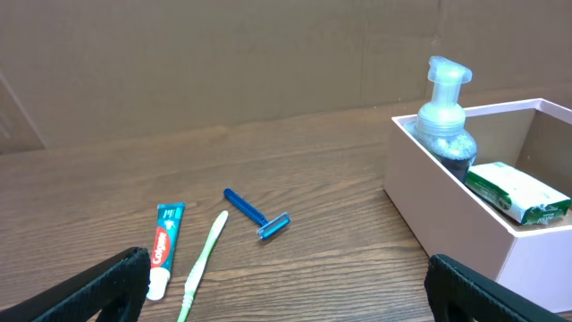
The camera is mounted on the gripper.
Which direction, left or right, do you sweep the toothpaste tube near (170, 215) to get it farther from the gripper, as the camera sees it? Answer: Left
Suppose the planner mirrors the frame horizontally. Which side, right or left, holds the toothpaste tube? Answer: Right
